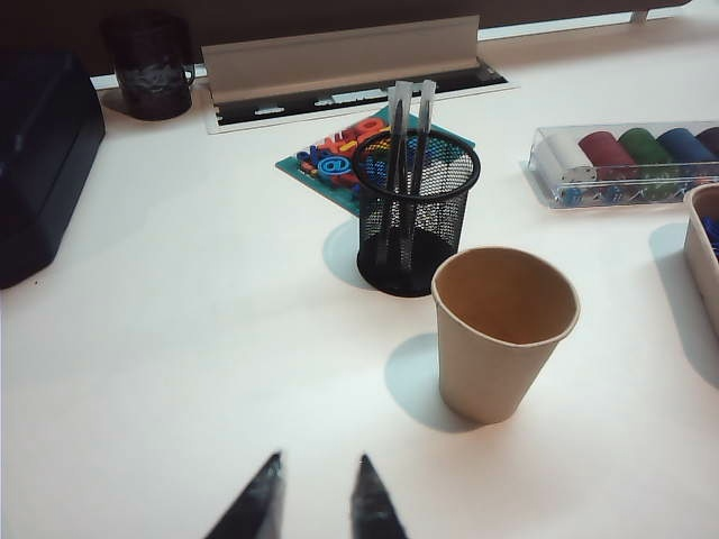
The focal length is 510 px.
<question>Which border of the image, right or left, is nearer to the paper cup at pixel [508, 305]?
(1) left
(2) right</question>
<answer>(2) right</answer>
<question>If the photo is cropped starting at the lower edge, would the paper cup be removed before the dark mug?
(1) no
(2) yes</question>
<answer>(2) yes</answer>
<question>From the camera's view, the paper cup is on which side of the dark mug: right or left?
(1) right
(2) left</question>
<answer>(1) right</answer>
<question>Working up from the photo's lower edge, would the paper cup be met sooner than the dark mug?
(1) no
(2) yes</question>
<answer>(2) yes</answer>
